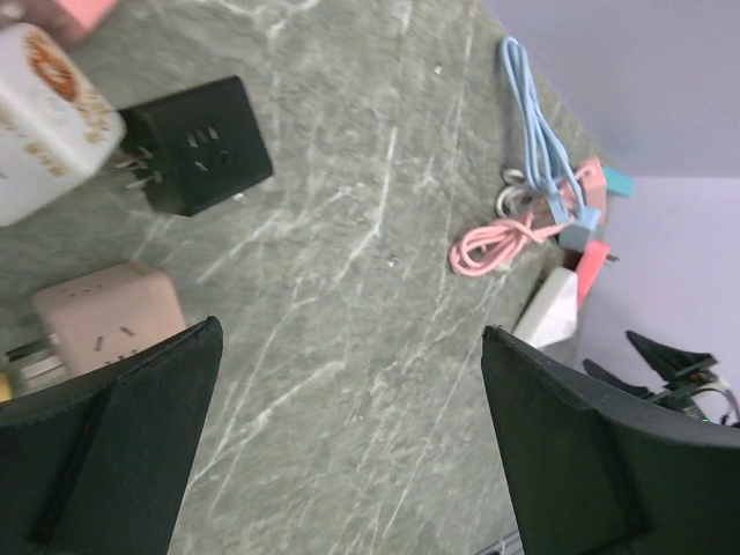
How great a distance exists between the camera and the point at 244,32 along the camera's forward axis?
11.82 inches

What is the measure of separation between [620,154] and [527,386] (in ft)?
2.756

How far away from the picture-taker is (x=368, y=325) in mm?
439

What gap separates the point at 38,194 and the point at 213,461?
0.768ft

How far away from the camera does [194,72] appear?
282mm

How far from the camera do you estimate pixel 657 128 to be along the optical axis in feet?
2.197

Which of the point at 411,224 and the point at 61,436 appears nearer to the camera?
the point at 61,436

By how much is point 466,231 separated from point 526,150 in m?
0.114

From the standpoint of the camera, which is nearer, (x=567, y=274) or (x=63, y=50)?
(x=63, y=50)

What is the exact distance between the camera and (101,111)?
0.206 m

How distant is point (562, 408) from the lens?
0.086 m

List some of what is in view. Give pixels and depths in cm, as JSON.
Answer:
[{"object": "pink cube socket", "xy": [110, 318], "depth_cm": 22.1}, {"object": "black cube socket", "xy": [202, 145], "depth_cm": 23.5}, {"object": "white plug", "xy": [46, 116], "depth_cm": 17.7}]

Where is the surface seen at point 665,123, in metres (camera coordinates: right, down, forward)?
(0.430, -0.228, 0.648)

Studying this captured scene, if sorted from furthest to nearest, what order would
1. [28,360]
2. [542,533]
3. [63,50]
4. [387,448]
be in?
[387,448] → [28,360] → [63,50] → [542,533]

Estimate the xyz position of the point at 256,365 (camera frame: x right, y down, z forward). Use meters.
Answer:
(-0.088, 0.067, 0.356)

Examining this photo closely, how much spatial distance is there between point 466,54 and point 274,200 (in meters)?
0.280

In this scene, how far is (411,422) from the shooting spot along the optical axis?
52.1 centimetres

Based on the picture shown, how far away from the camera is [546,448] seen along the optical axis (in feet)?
0.308
